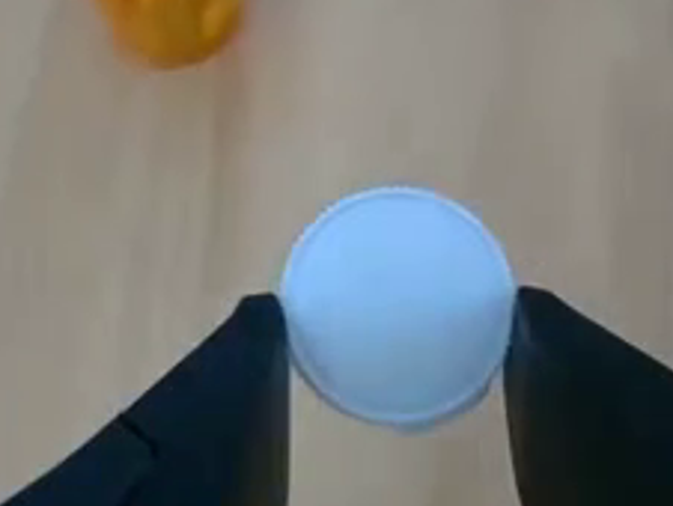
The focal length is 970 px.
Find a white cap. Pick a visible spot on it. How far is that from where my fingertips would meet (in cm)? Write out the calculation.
Where the fingertips would meet: pixel (391, 341), depth ~ 11.0 cm
White cap: pixel (394, 284), depth ~ 10.5 cm
Forward = object depth - fingertip depth = 10.5 - 11.0 = -0.5 cm
Right of the fingertips ~ 0.0 cm
Down from the fingertips ~ -0.7 cm
Distance = sqrt(forward**2 + right**2 + down**2) = sqrt((-0.5)**2 + 0.0**2 + (-0.7)**2) = 0.9 cm
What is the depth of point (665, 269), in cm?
37.9
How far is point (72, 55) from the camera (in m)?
0.267
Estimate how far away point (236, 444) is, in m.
0.070
